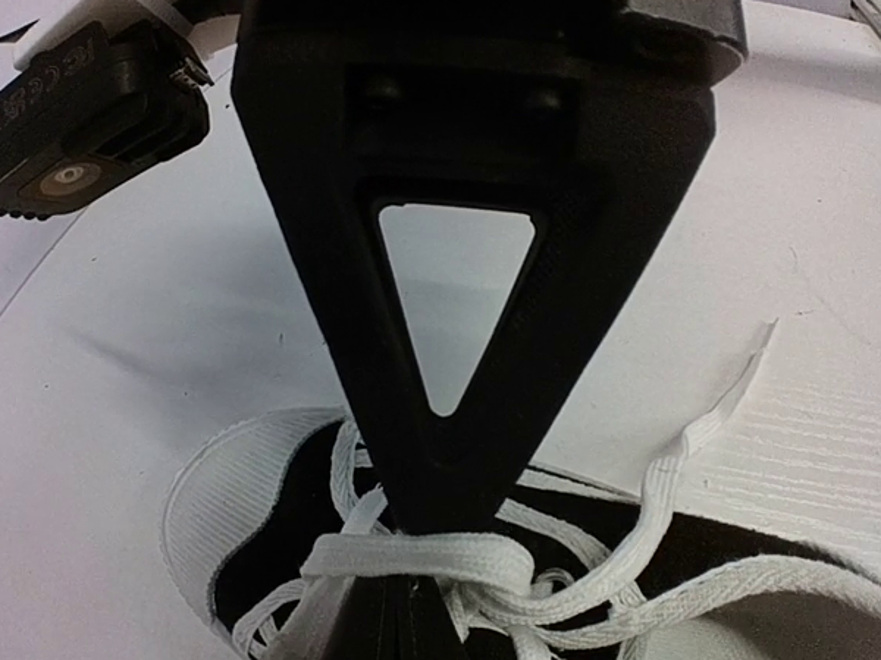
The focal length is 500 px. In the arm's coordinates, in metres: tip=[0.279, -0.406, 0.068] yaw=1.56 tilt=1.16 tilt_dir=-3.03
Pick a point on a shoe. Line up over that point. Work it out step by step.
Shoe: pixel (245, 487)
Where the gripper would land: (457, 611)
Gap right in the image ≈ -0.058 m
Gap up in the image ≈ 0.034 m
Image right, in the arm's axes = (cos(yaw), sin(yaw)) = (cos(1.56), sin(1.56)) = (0.011, 1.000)
Image up, in the arm's axes = (-sin(yaw), cos(yaw)) = (-1.000, 0.011)
Move = gap right × image right + gap up × image up = -0.058 × (0.011, 1.000) + 0.034 × (-1.000, 0.011) = (-0.035, -0.058) m
New position = tip + move = (0.279, -0.406) + (-0.035, -0.058) = (0.244, -0.464) m
Length of the move = √((-0.035)² + (-0.058)²) = 0.068 m
Lined up before the move (within 0.02 m)? 0.068 ≥ 0.02, so no
